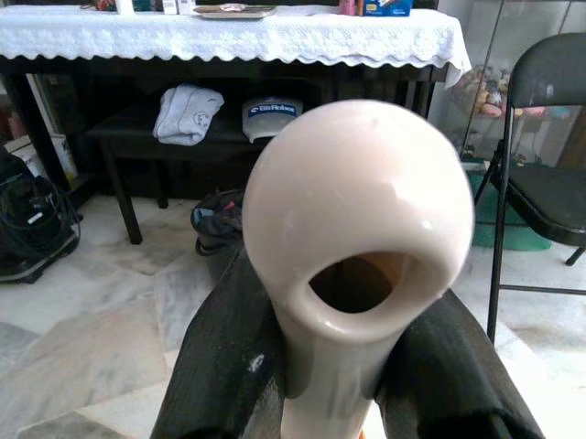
> Pixel column 544, row 324 — depth (metres)? Just the number.
1.056
> How much further away from here is pixel column 200, row 216 than pixel column 564, row 214 (metres)? Just the number.
0.215
> Work out how far pixel column 139, row 130 is from the camera's viewpoint. [metres] Just the number.
1.101
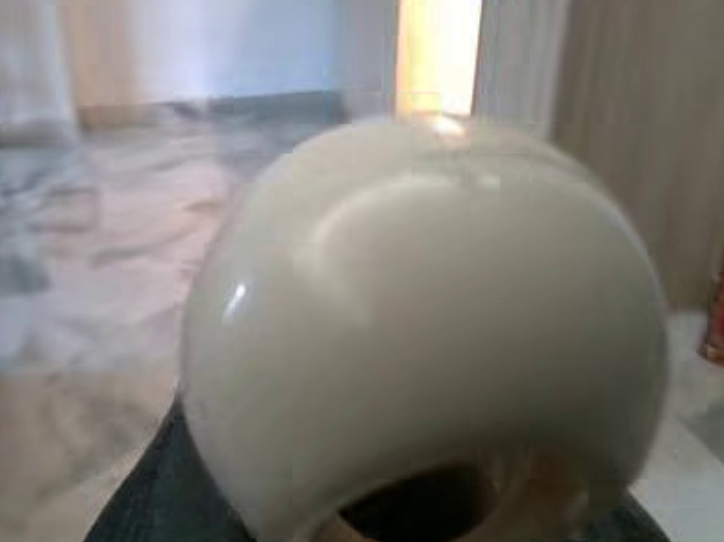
> Pixel column 362, row 383 — depth (metres)? Just the number.
0.055
> Work out how far pixel column 549, row 337 is from the camera's viewpoint. [metres] Just the number.
0.056
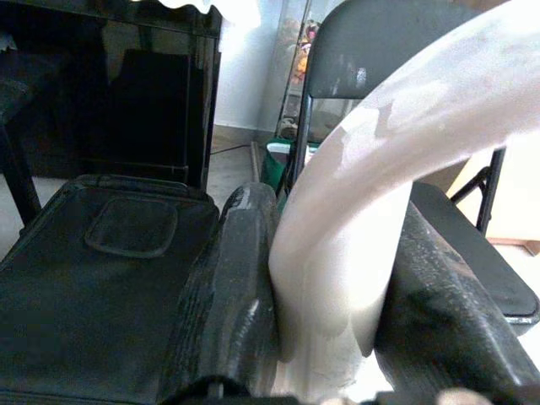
> Pixel column 464, row 273 — depth (metres)? Just the number.
0.061
> Work out how far pixel column 279, row 69 is from the camera's viewpoint. [metres] Just the number.
1.117
